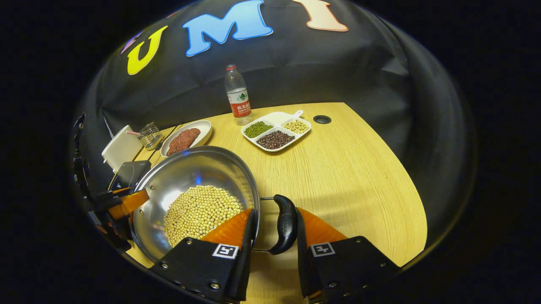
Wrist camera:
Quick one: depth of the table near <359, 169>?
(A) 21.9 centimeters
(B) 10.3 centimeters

A

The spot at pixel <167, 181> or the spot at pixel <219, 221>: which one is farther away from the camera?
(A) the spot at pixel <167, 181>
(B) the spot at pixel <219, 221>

A

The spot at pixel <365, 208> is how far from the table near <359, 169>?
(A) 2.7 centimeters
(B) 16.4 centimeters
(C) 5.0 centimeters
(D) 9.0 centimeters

D

